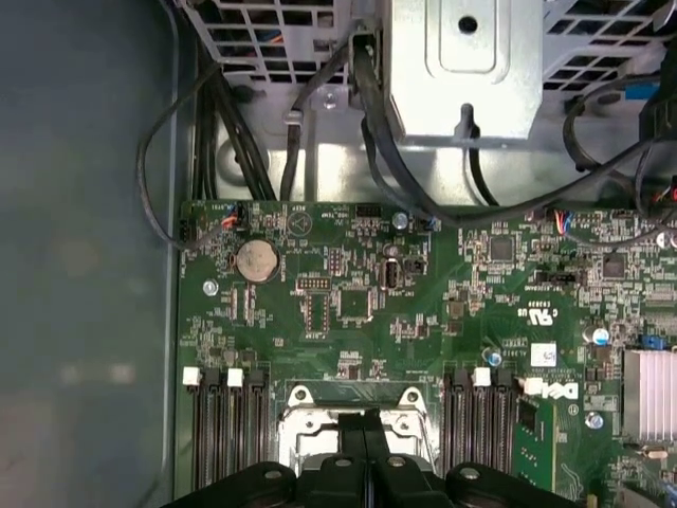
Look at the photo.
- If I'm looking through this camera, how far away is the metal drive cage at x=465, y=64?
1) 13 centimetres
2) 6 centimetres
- 1
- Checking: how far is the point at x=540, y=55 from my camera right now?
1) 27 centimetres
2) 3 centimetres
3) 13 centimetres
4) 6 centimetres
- 3
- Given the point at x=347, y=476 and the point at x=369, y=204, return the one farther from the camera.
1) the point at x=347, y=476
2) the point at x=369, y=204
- 2
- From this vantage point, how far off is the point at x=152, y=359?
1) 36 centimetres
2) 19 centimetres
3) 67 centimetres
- 2
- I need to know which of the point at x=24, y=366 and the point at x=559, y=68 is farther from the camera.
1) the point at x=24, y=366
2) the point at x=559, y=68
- 2
